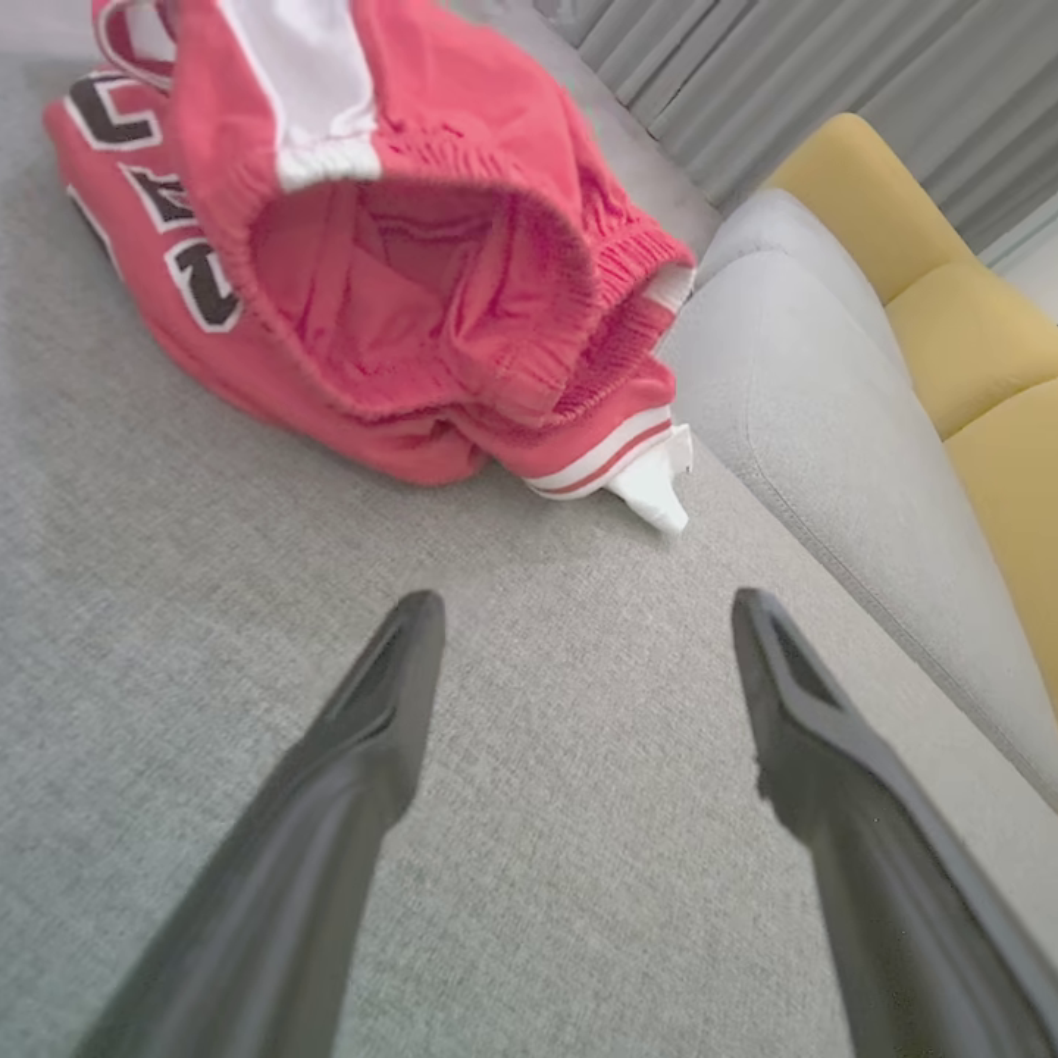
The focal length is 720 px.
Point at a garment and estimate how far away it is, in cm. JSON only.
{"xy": [400, 269], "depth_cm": 18.1}
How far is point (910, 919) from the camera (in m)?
0.07
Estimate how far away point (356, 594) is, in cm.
18.4
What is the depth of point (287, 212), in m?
0.15
